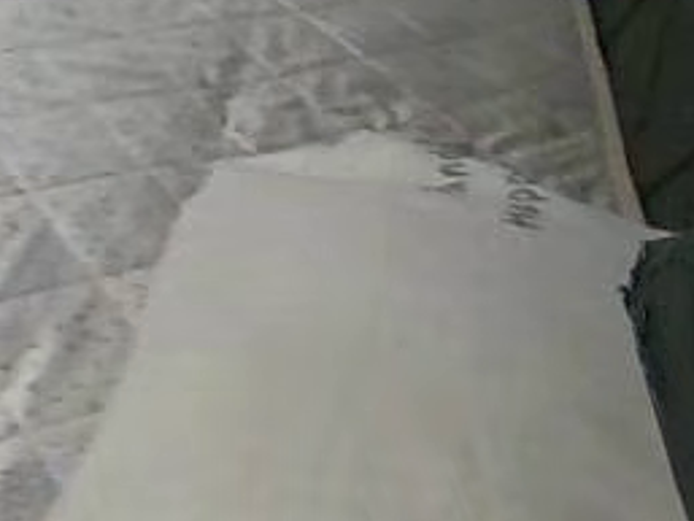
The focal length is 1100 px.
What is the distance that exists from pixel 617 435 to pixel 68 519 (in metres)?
0.20

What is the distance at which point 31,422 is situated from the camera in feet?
1.87

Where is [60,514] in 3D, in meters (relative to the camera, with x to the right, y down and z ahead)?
(-0.110, 0.098, 0.417)

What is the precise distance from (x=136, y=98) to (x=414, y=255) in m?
0.41

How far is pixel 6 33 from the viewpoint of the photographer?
2.883ft

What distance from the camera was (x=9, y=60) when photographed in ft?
2.79

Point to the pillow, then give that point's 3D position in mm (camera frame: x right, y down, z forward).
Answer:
(411, 514), at (20, 82, 368)

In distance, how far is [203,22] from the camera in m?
0.97

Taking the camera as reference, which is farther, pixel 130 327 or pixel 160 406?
pixel 130 327

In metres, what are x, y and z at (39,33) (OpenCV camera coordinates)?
(-0.258, -0.190, 0.891)

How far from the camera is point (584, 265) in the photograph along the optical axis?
1.708 ft

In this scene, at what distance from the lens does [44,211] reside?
0.71 meters

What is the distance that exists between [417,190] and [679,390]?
0.48 m

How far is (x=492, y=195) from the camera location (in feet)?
1.89

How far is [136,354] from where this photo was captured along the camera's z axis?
498 mm

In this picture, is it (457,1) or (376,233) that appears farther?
(457,1)

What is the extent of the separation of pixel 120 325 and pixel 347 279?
211 mm

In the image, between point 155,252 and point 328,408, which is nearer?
point 328,408
